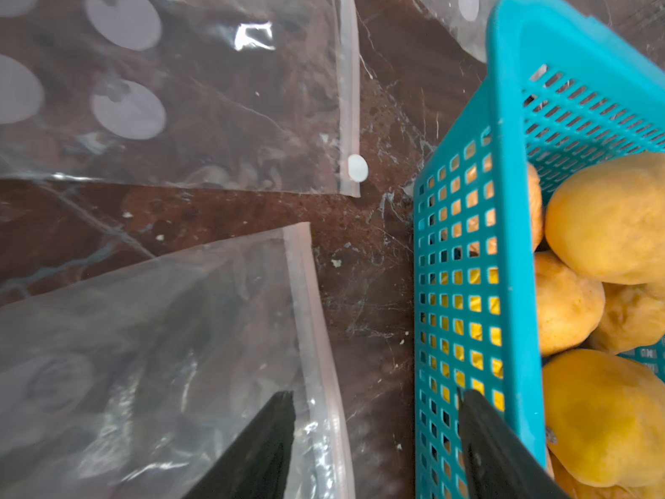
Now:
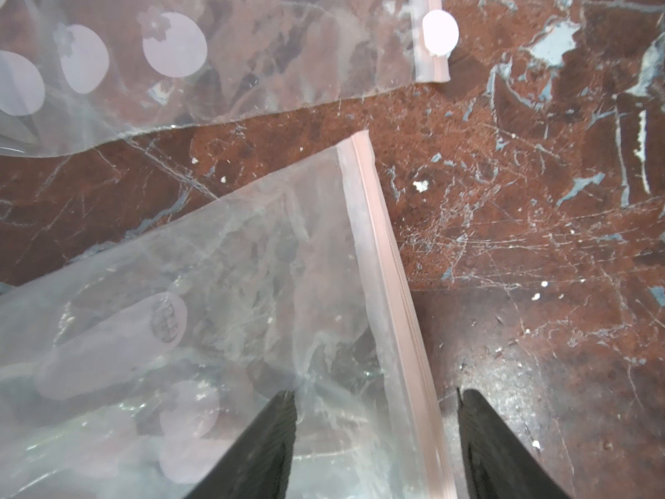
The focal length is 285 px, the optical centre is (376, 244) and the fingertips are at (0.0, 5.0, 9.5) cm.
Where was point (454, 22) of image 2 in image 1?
[366, 163]
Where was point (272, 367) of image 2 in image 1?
[189, 420]
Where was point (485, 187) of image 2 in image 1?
[376, 268]
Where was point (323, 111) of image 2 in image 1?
[267, 196]
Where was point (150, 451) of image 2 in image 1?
out of view
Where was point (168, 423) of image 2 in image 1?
out of view
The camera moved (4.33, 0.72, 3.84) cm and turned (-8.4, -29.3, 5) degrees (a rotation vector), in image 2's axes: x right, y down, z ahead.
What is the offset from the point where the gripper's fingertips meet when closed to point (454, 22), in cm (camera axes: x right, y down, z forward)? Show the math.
Same point in image 1: (366, 163)
Lens distortion: small
Corrected for the turn = (366, 163) rotated by (8.4, 29.3, -5) degrees = (516, 96)
Parallax in y = 96 - 22 = 74 px
Pixels from centre = 96 - 244 = -148 px
Depth = (focal length * move down - pixels from centre * move ahead) / parallax = (285 * 0.72 - (-148) * 3.84) / 74 = (205.2 - (-568.32)) / 74 = 773.52 / 74 = 10.5 cm
Right of the camera: about 2.9 cm
Down from the camera: about -7.7 cm
From the fingertips = (right, down, depth) - fingertips = (2.9, -7.7, 10.5) - (0.0, 5.0, 9.5) = (2.9, -12.7, 1.0) cm
Between the fingers? no
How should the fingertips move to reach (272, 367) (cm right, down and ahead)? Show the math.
Same point in image 1: (189, 420)
Lens distortion: small
Corrected for the turn = (189, 420) rotated by (8.4, 29.3, -5) degrees = (373, 352)
Parallax in x = 373 - 272 = 101 px
Pixels from centre = 373 - 376 = -3 px
Depth = (focal length * move right - pixels from centre * move ahead) / parallax = (285 * 4.33 - (-3) * 3.84) / 101 = (1234.05 - (-11.52)) / 101 = 1245.57 / 101 = 12.3 cm
Right of the camera: about -4.5 cm
Down from the camera: about 5.0 cm
From the fingertips = (right, down, depth) - fingertips = (-4.5, 5.0, 12.3) - (0.0, 5.0, 9.5) = (-4.5, 0.0, 2.8) cm
Between the fingers? no
